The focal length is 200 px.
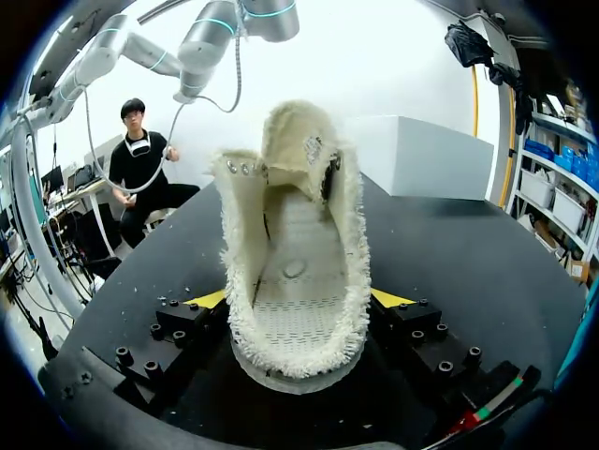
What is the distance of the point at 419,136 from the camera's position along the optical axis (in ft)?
0.876

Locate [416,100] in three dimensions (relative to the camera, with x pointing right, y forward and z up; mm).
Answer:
(972, 1224, 1029)

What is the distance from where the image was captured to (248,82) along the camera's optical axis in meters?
1.239

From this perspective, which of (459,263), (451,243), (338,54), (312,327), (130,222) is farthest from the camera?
(338,54)

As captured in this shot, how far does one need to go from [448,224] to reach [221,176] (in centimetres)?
28.7

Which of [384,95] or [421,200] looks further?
[384,95]

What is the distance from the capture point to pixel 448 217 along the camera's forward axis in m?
0.248

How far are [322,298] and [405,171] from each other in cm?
28.1

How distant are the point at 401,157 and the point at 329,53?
1.456 m

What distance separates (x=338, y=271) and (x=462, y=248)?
6.52 inches

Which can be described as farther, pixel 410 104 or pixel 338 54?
pixel 410 104

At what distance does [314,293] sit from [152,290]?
0.140 metres

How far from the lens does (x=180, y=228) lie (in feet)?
0.753

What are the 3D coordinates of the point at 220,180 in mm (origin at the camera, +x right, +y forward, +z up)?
(-50, 114, 26)

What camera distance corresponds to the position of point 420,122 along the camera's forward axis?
255 mm

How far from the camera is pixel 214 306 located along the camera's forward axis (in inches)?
3.29

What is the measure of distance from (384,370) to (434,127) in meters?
0.358

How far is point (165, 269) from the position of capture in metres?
0.156

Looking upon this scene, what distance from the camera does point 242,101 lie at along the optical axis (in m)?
1.318

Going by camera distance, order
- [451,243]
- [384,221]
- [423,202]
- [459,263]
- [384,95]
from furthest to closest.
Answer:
1. [384,95]
2. [423,202]
3. [384,221]
4. [451,243]
5. [459,263]

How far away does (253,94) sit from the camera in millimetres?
1290

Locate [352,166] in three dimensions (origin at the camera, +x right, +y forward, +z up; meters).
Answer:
(0.031, 0.114, 0.034)

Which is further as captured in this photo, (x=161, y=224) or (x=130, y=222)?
(x=130, y=222)
